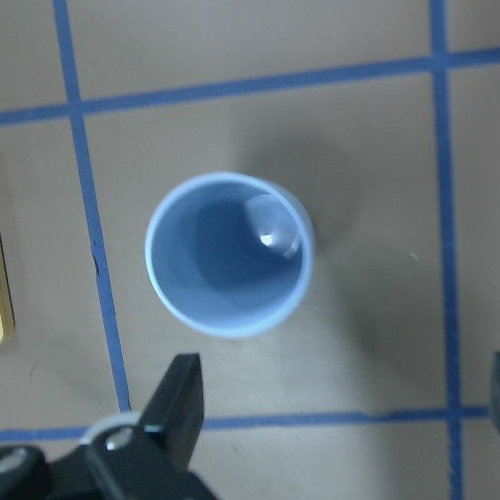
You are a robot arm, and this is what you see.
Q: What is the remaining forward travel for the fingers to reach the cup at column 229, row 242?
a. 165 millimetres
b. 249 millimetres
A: a
